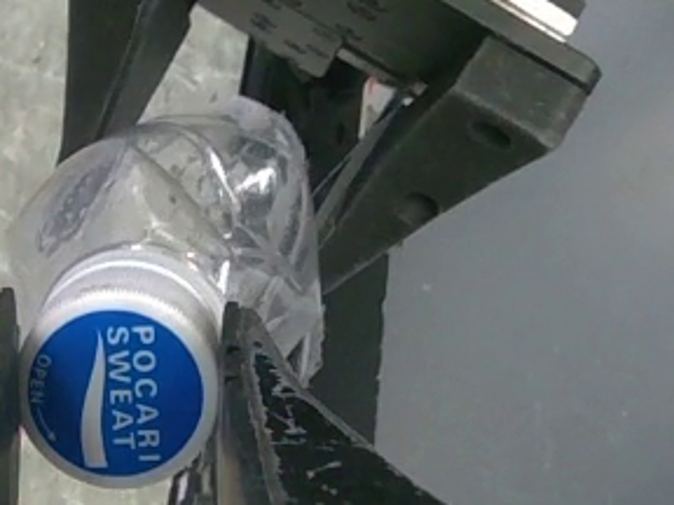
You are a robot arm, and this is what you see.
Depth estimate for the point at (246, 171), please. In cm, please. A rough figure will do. Around 18 centimetres
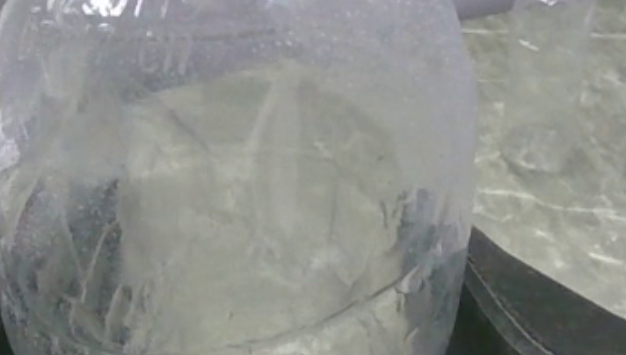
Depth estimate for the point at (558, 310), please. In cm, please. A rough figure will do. Around 9 centimetres
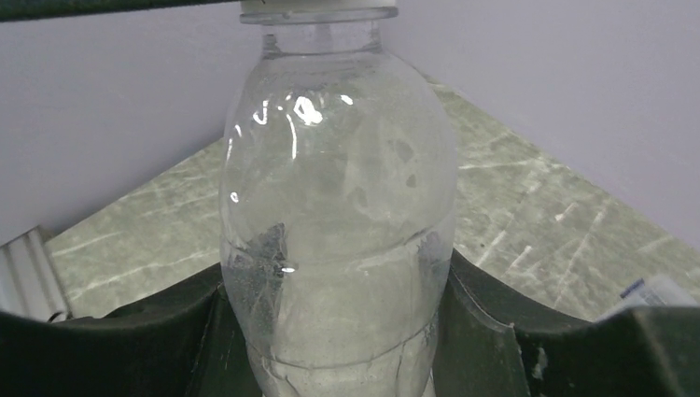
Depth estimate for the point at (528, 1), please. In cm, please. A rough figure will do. Around 54 centimetres
